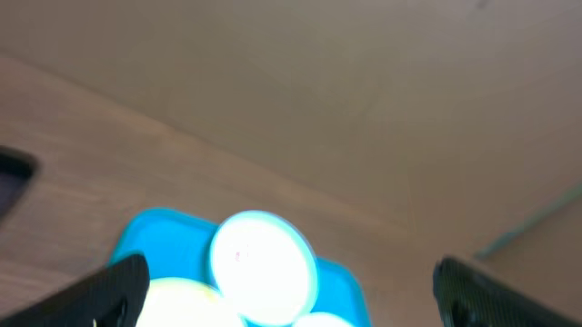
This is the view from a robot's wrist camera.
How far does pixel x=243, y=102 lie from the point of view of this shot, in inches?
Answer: 24.3 in
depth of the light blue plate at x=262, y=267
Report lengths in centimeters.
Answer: 46.8 cm
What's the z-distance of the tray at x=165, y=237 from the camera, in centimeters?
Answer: 42.6 cm
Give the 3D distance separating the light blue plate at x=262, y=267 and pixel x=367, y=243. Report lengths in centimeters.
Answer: 32.8 cm
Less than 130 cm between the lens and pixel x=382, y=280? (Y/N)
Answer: Y
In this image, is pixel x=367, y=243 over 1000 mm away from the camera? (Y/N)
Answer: N
